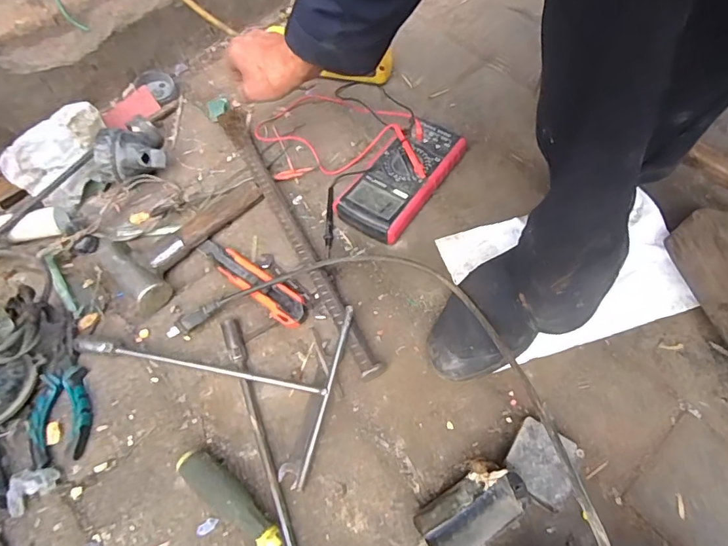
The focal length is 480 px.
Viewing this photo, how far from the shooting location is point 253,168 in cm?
65.8

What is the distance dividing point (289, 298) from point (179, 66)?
0.47 meters

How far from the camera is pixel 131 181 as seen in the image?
657 mm

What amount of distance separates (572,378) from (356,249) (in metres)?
0.29

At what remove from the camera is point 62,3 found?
0.68m

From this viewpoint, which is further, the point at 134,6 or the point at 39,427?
the point at 134,6

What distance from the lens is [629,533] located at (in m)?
0.42

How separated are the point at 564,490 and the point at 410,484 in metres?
0.14

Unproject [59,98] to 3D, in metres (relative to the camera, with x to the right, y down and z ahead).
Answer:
(-0.417, -0.241, 0.712)

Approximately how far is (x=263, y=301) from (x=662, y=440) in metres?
0.44

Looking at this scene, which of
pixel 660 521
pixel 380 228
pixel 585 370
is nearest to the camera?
pixel 660 521

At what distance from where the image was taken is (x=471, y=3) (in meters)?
0.81

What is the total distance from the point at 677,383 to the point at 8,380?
69.0 centimetres

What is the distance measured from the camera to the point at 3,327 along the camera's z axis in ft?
1.75

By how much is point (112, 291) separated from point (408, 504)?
0.42 metres

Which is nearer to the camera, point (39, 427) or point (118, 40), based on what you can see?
point (39, 427)

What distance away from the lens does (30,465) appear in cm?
51.3

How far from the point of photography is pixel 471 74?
29.30 inches

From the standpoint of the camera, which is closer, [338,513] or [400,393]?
[338,513]

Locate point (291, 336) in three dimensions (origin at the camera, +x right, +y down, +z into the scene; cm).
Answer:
(-7.9, 7.2, 55.3)

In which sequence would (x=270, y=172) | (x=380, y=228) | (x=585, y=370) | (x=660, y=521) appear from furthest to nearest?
(x=270, y=172) > (x=380, y=228) > (x=585, y=370) > (x=660, y=521)

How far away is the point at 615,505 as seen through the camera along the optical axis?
43.8 cm

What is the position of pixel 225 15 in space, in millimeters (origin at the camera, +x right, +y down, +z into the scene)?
(-219, -414, 802)
